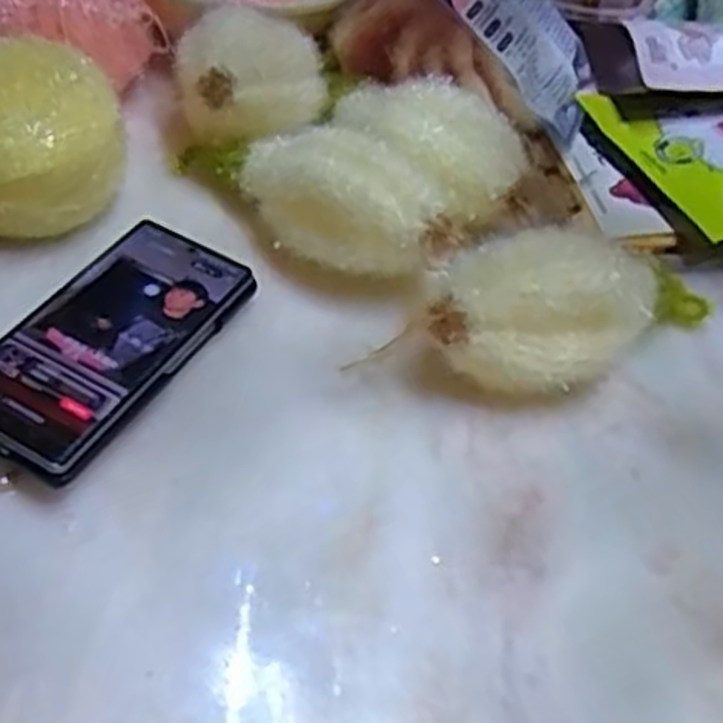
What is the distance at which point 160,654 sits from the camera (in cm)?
36.8

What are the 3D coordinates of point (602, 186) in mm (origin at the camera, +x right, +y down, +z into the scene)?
(137, -102, 587)

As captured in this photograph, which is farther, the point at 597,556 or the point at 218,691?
the point at 597,556

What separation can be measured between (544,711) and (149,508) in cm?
18.1

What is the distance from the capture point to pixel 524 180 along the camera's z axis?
1.757 feet

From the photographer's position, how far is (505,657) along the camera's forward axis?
1.306ft

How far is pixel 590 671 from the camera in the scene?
15.84 inches

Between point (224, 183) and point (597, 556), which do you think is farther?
point (224, 183)

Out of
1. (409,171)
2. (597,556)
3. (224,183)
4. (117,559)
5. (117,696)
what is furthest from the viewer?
(224,183)

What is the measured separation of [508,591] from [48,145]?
0.310 metres

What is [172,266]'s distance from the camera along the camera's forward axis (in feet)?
1.581

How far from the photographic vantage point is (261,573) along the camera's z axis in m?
0.400

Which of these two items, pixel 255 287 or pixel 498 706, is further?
pixel 255 287

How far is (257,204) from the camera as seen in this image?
52.5cm

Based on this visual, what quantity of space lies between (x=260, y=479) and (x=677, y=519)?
19.0 centimetres

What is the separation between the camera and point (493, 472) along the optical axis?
0.461 meters

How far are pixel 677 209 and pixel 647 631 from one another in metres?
0.265

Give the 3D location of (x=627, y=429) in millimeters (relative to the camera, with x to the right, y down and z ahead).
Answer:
(126, 33, 487)

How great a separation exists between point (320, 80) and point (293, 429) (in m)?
0.225

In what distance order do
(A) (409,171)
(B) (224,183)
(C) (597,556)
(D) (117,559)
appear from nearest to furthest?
(D) (117,559) < (C) (597,556) < (A) (409,171) < (B) (224,183)

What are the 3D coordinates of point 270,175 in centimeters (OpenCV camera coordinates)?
(-5.0, -10.0, 51.5)

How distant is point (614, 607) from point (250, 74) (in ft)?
1.065

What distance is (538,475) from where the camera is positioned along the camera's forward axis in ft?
1.522
